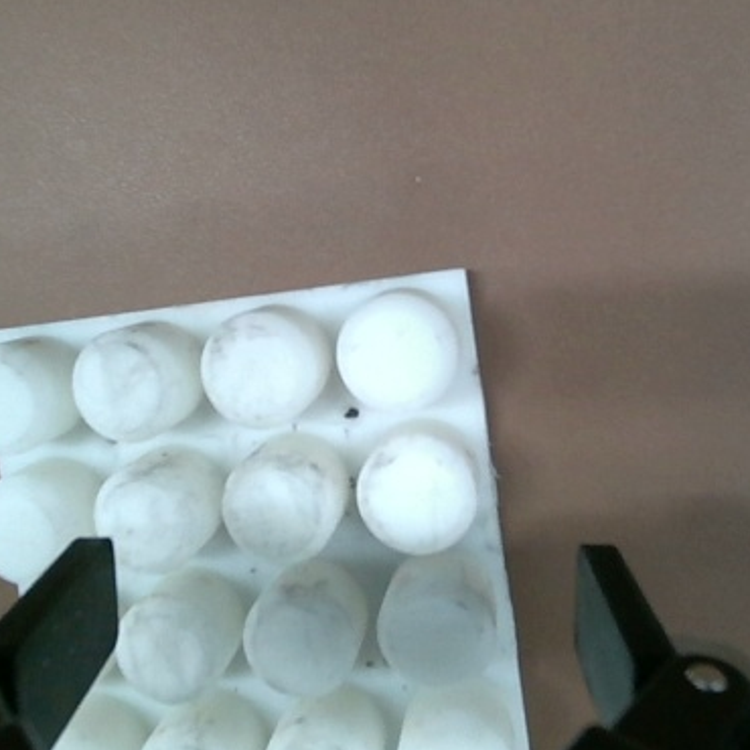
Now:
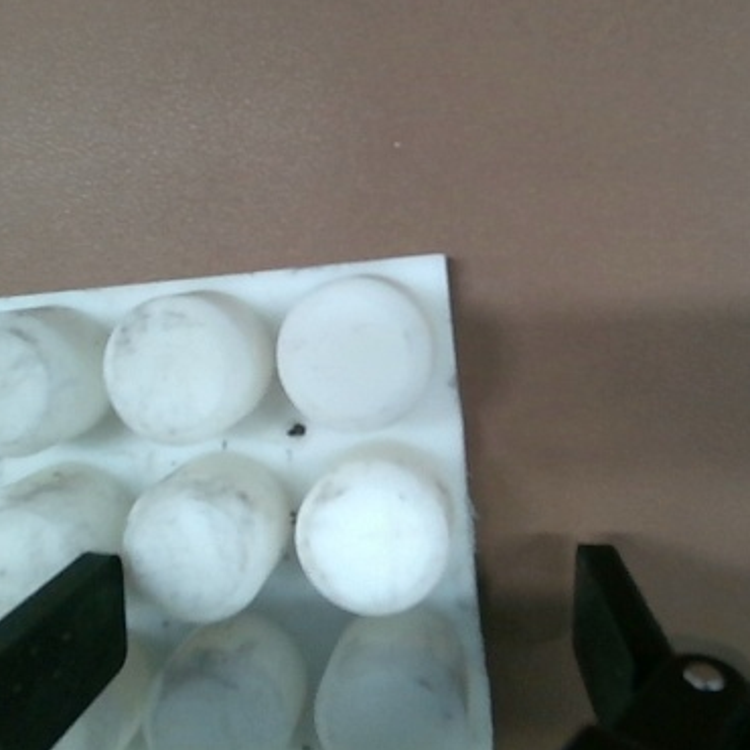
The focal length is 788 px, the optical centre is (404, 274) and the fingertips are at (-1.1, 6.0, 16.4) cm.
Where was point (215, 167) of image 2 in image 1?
[271, 203]
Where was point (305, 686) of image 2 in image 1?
[367, 611]
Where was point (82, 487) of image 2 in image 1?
[185, 464]
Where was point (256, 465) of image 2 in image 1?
[321, 442]
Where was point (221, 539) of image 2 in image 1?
[299, 499]
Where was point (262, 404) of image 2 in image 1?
[323, 394]
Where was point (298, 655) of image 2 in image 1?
[362, 588]
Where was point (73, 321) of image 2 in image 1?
[172, 333]
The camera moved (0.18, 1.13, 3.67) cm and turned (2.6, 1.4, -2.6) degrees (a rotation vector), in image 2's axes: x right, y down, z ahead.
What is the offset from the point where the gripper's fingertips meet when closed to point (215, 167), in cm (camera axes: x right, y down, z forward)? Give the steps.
Same point in image 1: (271, 203)
Lens distortion: small
Without the rotation = (271, 203) rotated by (-2.6, -1.4, 2.6) degrees = (254, 232)
Parallax in y = 232 − 167 = 65 px
Pixels from centre = 232 − 274 = -42 px
Depth = (focal length × move down − pixels from centre × move ahead) ÷ parallax = (788 × 1.13 − (-42) × 3.67) ÷ 65 = (890.44 − (-154.14)) ÷ 65 = 1044.58 ÷ 65 = 16.1 cm
Right of the camera = (x − centre x) × depth ÷ focal length = (215 − 404) × 16.1 ÷ 788 = -3.9 cm
Down from the camera = (y − centre y) × depth ÷ focal length = (167 − 274) × 16.1 ÷ 788 = -2.2 cm
Offset = (right, down, depth) − fingertips = (-3.9, -2.2, 16.1) − (-1.1, 6.0, 16.4) = (-2.8, -8.2, -0.3) cm
Between the fingers? no
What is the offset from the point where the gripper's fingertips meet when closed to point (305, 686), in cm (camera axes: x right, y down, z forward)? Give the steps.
Same point in image 1: (367, 611)
Lens distortion: small
Without the rotation = (367, 611) rotated by (-2.6, -1.4, 2.6) degrees = (330, 652)
Parallax in y = 652 − 686 = -34 px
Pixels from centre = 652 − 274 = 378 px
Depth = (focal length × move down − pixels from centre × move ahead) ÷ parallax = (788 × 1.13 − 378 × 3.67) ÷ (-34) = (890.44 − 1387.26) ÷ (-34) = -496.82 ÷ (-34) = 14.6 cm
Right of the camera = (x − centre x) × depth ÷ focal length = (305 − 404) × 14.6 ÷ 788 = -1.8 cm
Down from the camera = (y − centre y) × depth ÷ focal length = (686 − 274) × 14.6 ÷ 788 = 7.6 cm
Offset = (right, down, depth) − fingertips = (-1.8, 7.6, 14.6) − (-1.1, 6.0, 16.4) = (-0.7, 1.6, -1.8) cm
Between the fingers? maybe
